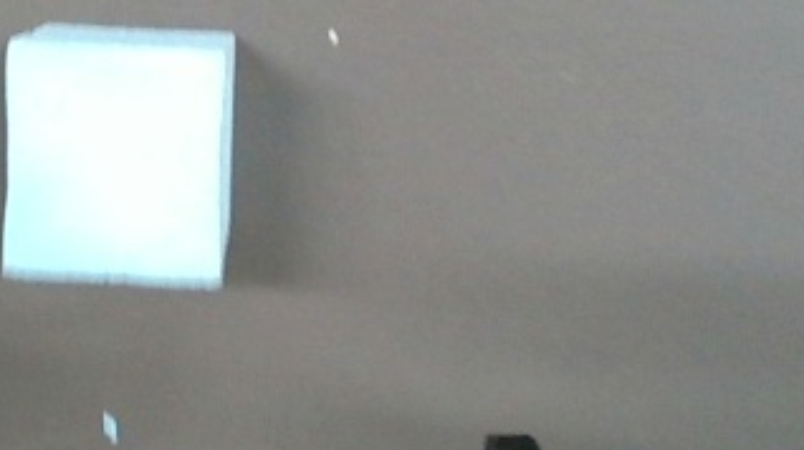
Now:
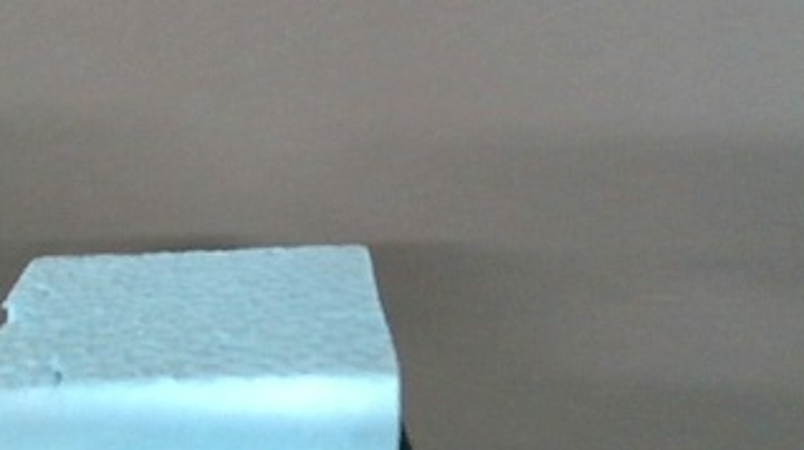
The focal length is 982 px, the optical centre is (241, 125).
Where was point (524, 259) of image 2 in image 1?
[485, 44]
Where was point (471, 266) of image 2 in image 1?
[447, 46]
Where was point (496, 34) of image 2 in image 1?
out of view
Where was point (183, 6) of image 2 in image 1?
out of view
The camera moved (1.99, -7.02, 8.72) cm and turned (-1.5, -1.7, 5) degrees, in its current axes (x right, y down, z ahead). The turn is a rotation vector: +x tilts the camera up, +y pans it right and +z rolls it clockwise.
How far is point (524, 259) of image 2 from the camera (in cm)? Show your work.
In image 1: (485, 44)
Lens distortion: small
Without the rotation = (485, 44) rotated by (1.5, 1.7, -5) degrees = (508, -5)
Parallax in y = -5 - 259 = -264 px
Pixels from centre = -5 - 125 = -130 px
Depth = (focal length × move down - pixels from centre × move ahead) / parallax = (982 × (-7.02) - (-130) × 8.72) / (-264) = (-6893.64 - (-1133.6)) / (-264) = -5760.04 / (-264) = 21.8 cm
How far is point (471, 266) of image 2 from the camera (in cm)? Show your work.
In image 1: (447, 46)
Lens distortion: small
Without the rotation = (447, 46) rotated by (1.5, 1.7, -5) degrees = (469, 0)
Parallax in y = 0 - 266 = -266 px
Pixels from centre = 0 - 125 = -125 px
Depth = (focal length × move down - pixels from centre × move ahead) / parallax = (982 × (-7.02) - (-125) × 8.72) / (-266) = (-6893.64 - (-1090)) / (-266) = -5803.64 / (-266) = 21.8 cm
